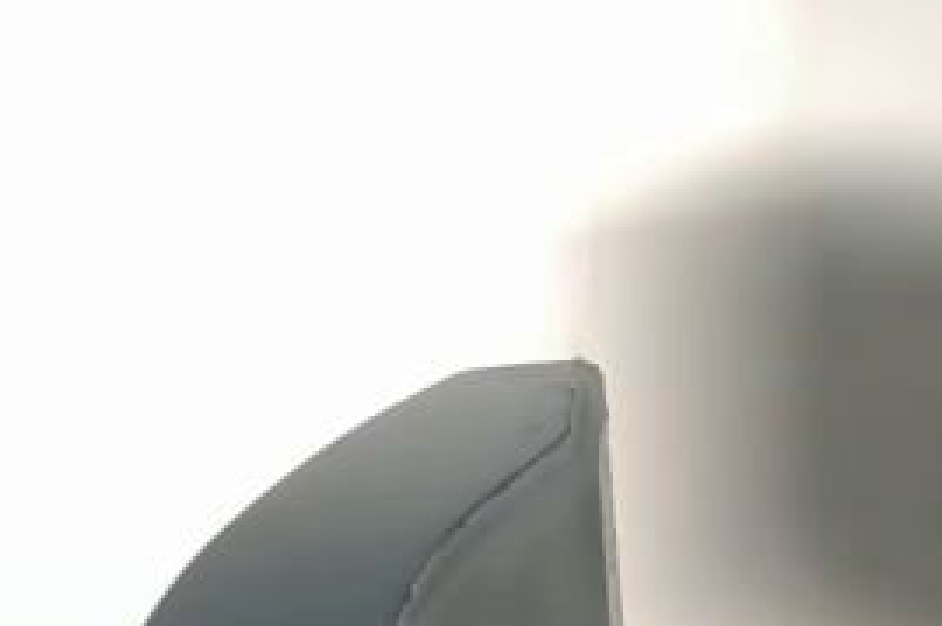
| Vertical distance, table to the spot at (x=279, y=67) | 0 mm |
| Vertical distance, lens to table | 207 mm |
